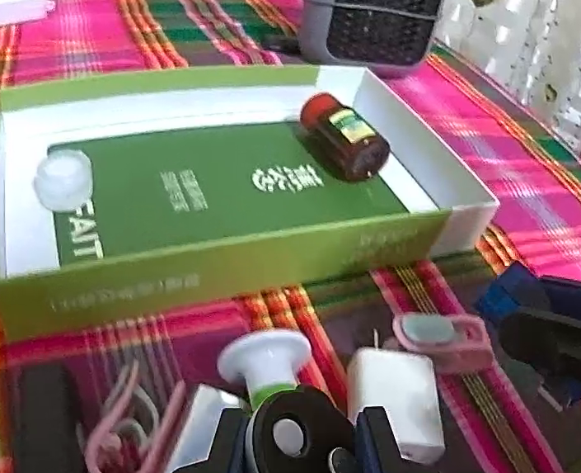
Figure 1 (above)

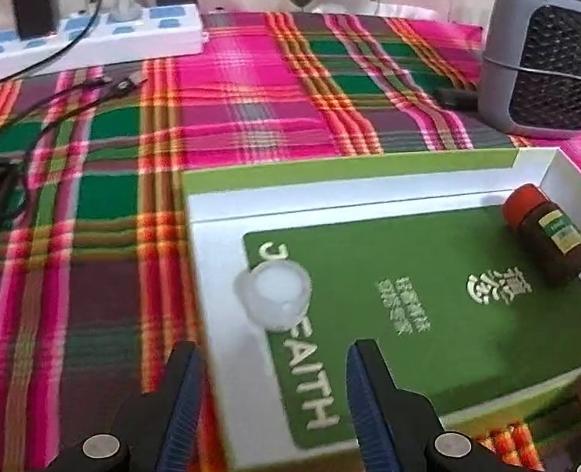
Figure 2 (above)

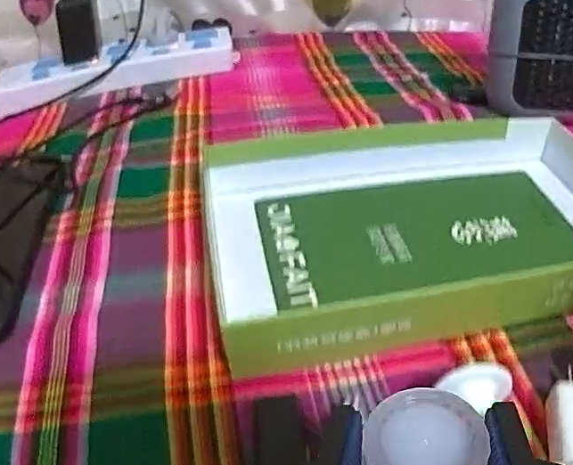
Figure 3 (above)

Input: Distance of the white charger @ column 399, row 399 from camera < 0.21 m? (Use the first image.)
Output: yes
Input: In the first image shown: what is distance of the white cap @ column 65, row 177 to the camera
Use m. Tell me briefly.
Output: 0.218 m from the camera.
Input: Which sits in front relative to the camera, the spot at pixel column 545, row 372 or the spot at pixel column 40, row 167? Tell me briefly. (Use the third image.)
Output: The closer one is the spot at pixel column 545, row 372.
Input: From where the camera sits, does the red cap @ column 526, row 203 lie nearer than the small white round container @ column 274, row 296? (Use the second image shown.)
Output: no
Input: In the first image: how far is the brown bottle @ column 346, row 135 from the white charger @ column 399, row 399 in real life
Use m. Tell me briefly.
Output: About 0.154 m.
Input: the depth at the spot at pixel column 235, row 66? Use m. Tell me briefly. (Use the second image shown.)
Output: The spot at pixel column 235, row 66 sits about 0.391 m away.
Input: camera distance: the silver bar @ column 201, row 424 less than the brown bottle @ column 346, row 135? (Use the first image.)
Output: yes
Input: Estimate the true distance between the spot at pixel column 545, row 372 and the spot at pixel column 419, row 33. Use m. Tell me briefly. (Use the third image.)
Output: About 0.497 m, straight-line.
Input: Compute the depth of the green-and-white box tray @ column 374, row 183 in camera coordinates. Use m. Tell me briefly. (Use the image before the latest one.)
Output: Roughly 0.261 m.
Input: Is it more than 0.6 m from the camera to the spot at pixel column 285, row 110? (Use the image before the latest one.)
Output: no
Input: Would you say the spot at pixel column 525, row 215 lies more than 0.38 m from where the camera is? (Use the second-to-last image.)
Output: no
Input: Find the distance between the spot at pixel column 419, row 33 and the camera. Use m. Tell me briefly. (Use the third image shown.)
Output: The depth is 0.614 m.
